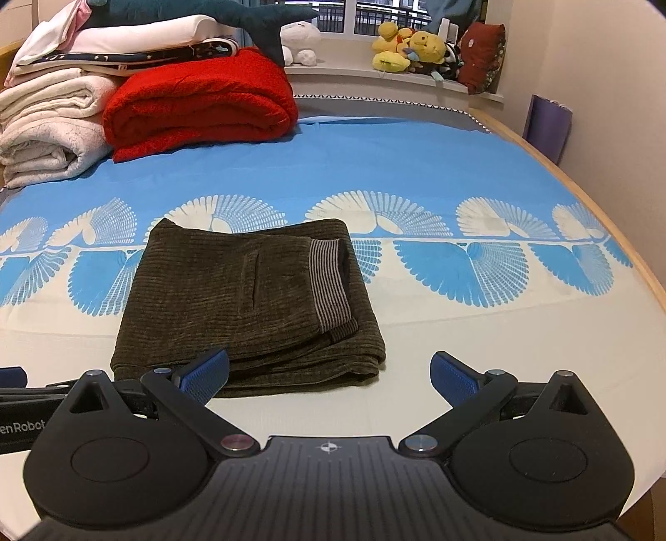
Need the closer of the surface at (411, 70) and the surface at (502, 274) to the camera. The surface at (502, 274).
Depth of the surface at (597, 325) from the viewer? About 422 millimeters.
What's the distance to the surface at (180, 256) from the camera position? 401 millimeters.
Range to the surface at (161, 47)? I'd say 594 millimeters.
